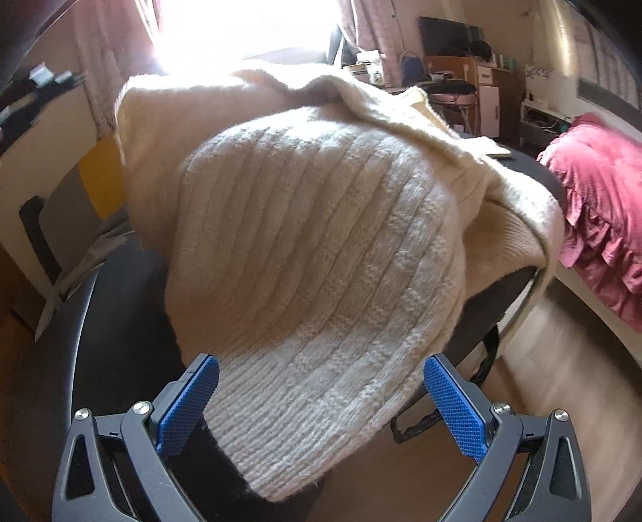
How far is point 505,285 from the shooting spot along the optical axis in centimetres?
18.0

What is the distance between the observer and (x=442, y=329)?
0.131 metres

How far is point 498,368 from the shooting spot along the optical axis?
1.844 ft

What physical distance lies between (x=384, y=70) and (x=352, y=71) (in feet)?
0.634

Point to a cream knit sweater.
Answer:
[305, 209]

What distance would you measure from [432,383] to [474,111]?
208.4 cm

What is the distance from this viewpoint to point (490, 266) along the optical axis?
0.168m

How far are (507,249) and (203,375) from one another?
0.775 feet

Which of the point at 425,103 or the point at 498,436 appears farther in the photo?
the point at 425,103

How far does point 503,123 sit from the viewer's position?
4.911 ft

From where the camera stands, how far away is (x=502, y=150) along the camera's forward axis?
30.8cm

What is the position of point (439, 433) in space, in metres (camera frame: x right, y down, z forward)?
(0.312, 0.410, 0.499)

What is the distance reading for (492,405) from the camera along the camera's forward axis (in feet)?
0.203

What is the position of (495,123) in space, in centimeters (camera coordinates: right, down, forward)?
(154.2, -134.6, 145.4)

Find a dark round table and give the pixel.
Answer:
(120, 305)

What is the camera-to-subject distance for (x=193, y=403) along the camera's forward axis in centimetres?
8.0

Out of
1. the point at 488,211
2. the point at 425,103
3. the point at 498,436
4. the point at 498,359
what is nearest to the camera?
the point at 498,436
